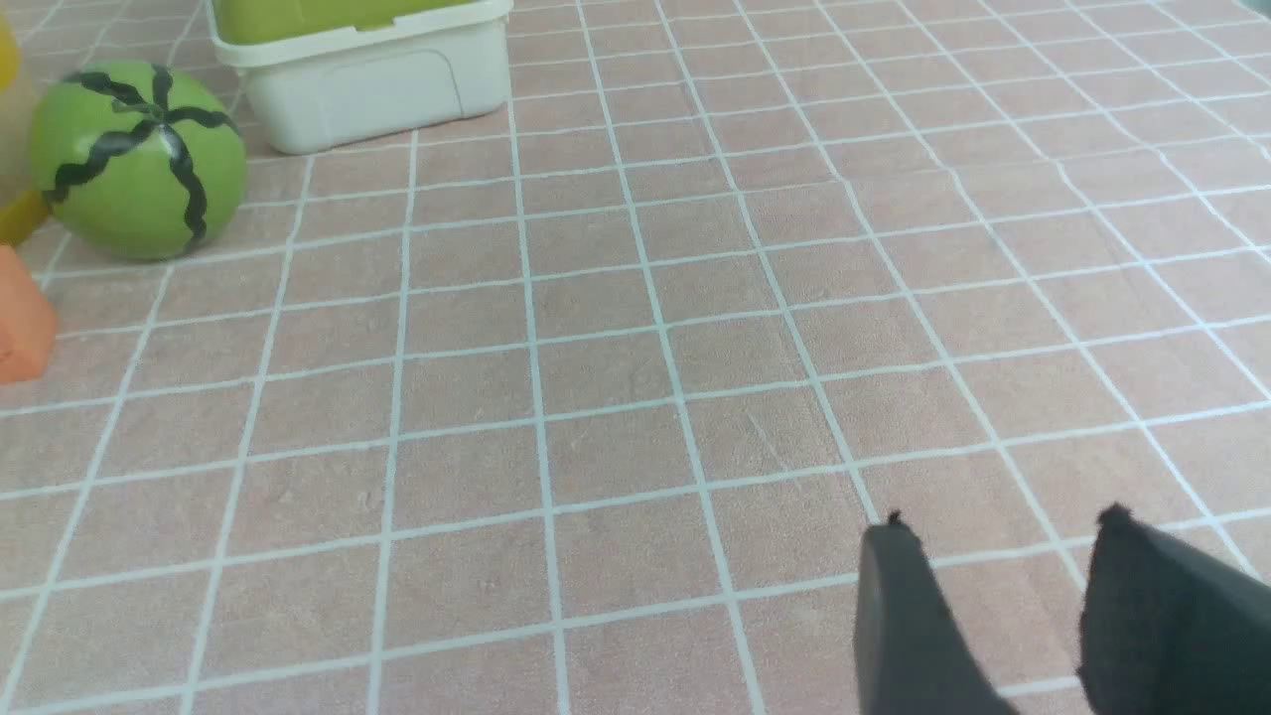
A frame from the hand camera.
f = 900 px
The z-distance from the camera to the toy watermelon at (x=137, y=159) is 33.4 cm.
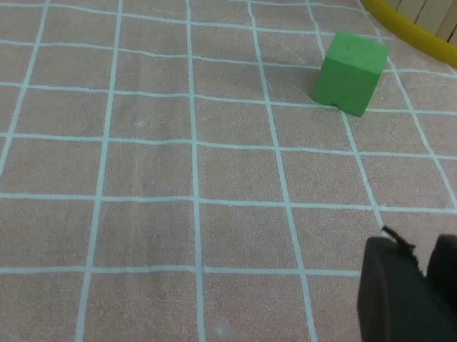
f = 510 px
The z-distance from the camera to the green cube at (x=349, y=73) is 30.9 cm.
